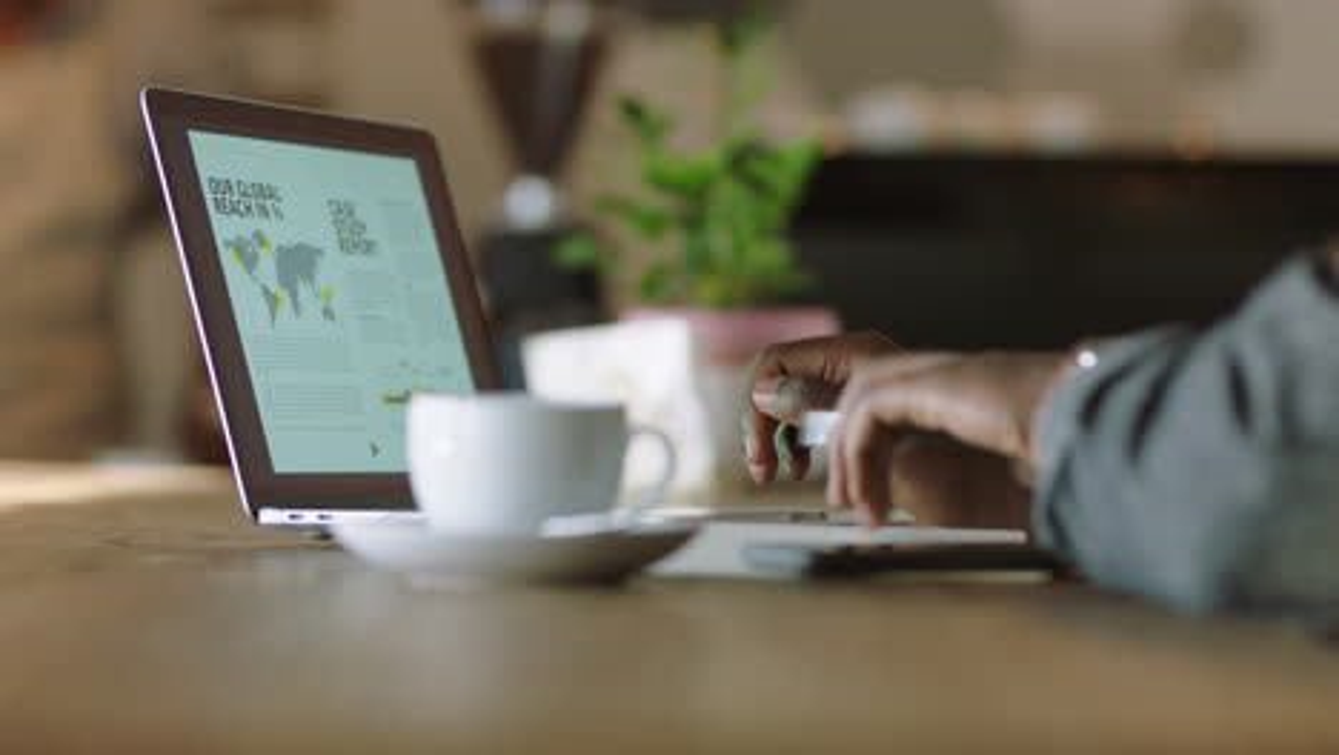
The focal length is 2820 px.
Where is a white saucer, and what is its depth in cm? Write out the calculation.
Position in the image: (513, 550)
Edges: (336, 536), (682, 544)
Span in the image = √((682 − 336)² + (544 − 536)²) = 346 px
Real span ≈ 13.6 cm
Depth = focal length × real span ÷ span in the image = 2820 × 13.6 ÷ 346 = 110.8 cm
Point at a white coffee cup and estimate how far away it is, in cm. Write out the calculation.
Position in the image: (522, 461)
Edges: (410, 459), (673, 467)
Span in the image = √((673 − 410)² + (467 − 459)²) = 263 px
Real span ≈ 10.8 cm
Depth = focal length × real span ÷ span in the image = 2820 × 10.8 ÷ 263 = 115.8 cm
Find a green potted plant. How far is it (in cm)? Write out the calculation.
Position in the image: (713, 213)
Edges: (708, 356), (728, 21)
Span in the image = √((728 − 708)² + (356 − 21)²) = 336 px
Real span ≈ 25.0 cm
Depth = focal length × real span ÷ span in the image = 2820 × 25.0 ÷ 336 = 209.8 cm
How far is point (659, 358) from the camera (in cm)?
194.3
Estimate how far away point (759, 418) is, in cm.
136.4
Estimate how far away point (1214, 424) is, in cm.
100.8
